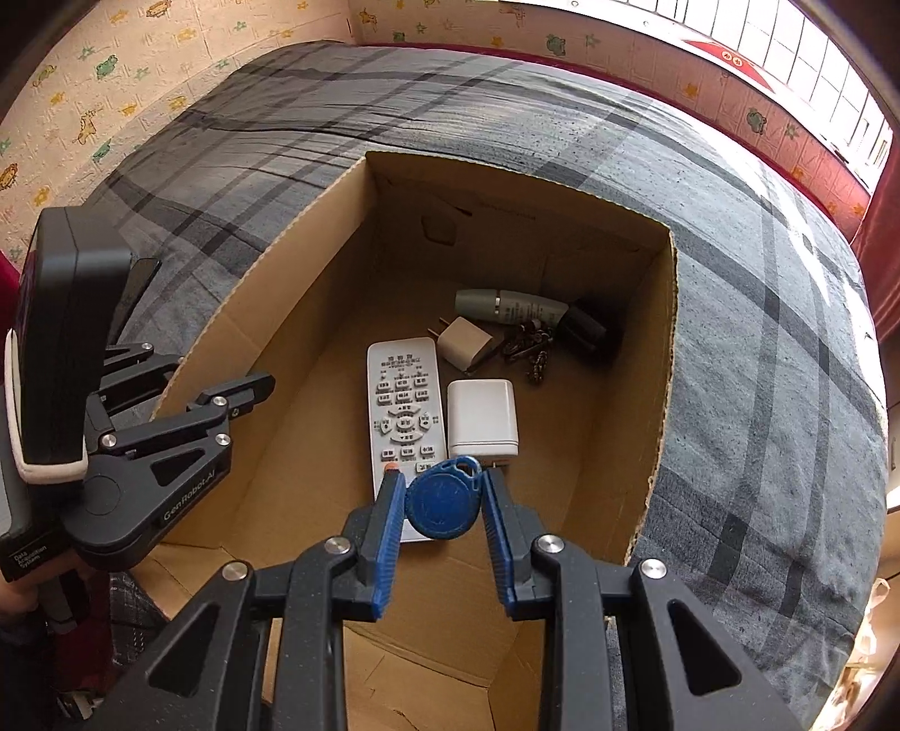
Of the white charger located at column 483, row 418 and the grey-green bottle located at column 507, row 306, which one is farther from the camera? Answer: The grey-green bottle
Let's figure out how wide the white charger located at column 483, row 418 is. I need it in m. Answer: 0.042m
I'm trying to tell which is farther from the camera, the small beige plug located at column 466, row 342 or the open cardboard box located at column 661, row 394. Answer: The small beige plug
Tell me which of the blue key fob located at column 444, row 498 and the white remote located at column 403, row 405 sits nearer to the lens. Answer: The blue key fob
